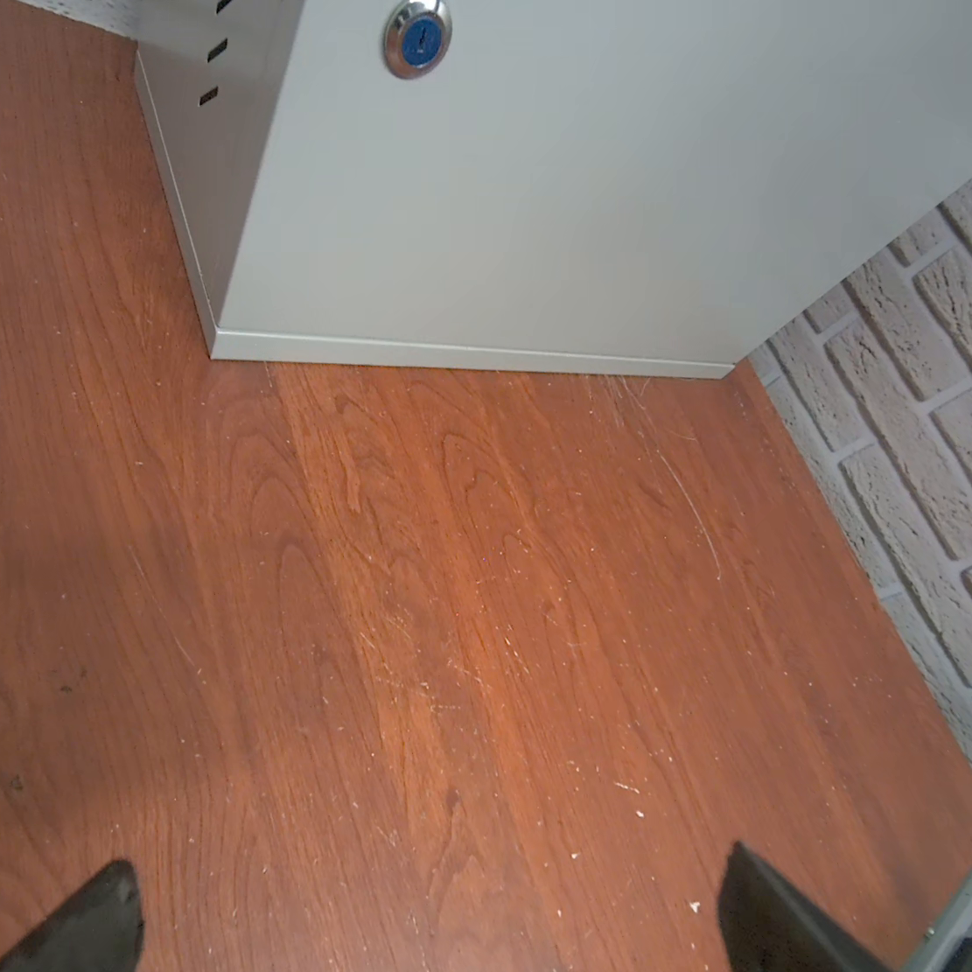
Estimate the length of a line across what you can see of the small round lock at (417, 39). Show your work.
Actual size ≈ 2.5 cm
Endpoints: (383, 39), (449, 39)
Size in the image = 449 - 383 = 66 px
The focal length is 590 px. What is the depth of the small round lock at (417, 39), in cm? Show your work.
Depth = focal length · actual size / size in the image = 590 · 2.5 / 66 = 22.3 cm
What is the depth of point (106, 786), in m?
0.23
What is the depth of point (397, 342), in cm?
37.6
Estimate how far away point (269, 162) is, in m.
0.24
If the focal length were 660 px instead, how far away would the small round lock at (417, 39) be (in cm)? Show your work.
Depth = focal length · actual size / size in the image = 660 · 2.5 / 66 = 25.0 cm
